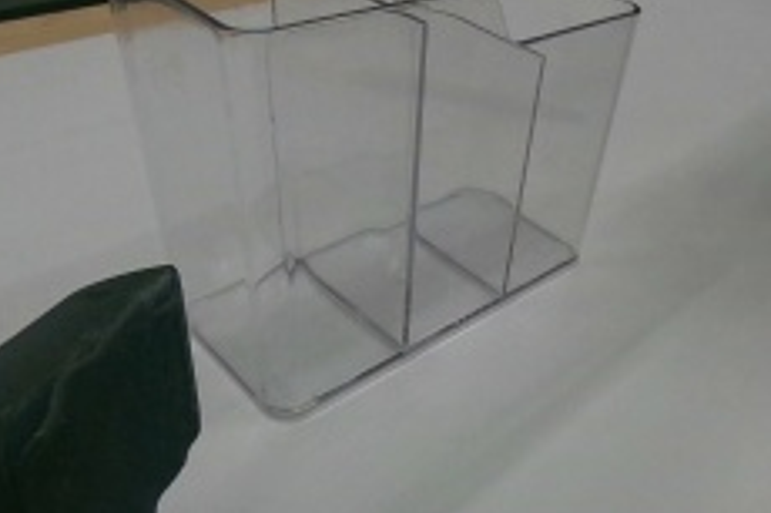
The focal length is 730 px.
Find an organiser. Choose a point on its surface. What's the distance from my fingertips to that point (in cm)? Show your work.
Where the fingertips would meet: at (494, 300), depth ≈ 10.8 cm
Organiser: at (377, 88), depth ≈ 15.0 cm
Forward = object depth − fingertip depth = 15.0 − 10.8 = 4.2 cm
Right of the fingertips ≈ -2.2 cm
Down from the fingertips ≈ -4.6 cm
Straight-line distance = √(forward² + right² + down²) = √(4.2² + (-2.2)² + (-4.6)²) = 6.6 cm
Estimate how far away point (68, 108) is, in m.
0.31
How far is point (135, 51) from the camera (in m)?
0.16
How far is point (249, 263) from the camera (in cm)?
15.8
